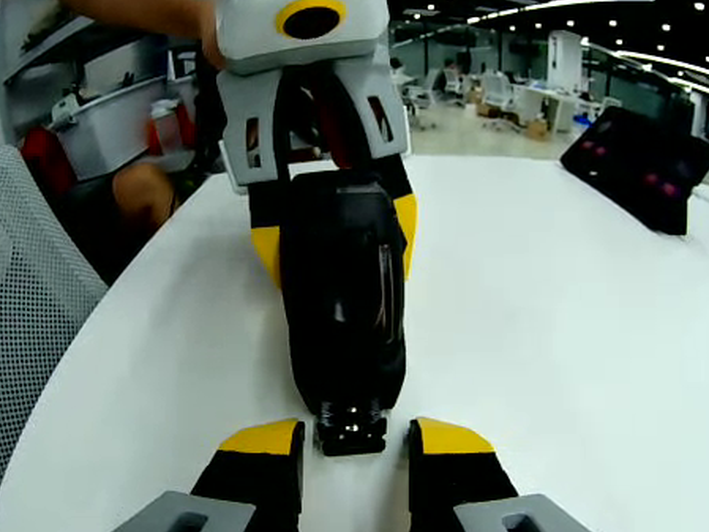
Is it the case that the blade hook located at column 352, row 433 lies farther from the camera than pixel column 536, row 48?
no

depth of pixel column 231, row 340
Around 17.9 cm.

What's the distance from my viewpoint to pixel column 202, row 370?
Estimated at 16.0 cm.

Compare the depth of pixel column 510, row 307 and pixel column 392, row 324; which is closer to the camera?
The closer one is pixel column 392, row 324.

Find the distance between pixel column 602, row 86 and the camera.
It's roughly 362.6 cm from the lens.

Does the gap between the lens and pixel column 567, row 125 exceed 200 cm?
yes

